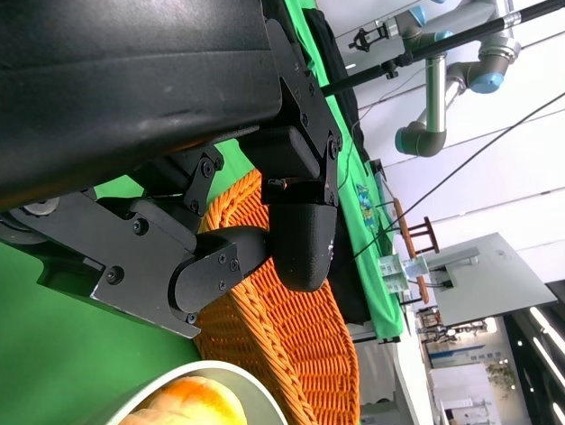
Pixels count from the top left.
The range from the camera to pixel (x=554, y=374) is 14.3ft.
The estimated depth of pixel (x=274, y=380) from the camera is 0.8ft.
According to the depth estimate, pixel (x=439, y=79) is 4.1ft from the camera.
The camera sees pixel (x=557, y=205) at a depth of 5.7ft.
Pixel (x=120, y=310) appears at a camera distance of 0.3ft.
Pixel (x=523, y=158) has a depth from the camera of 5.6ft.
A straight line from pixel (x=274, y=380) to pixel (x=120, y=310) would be 0.7ft long.
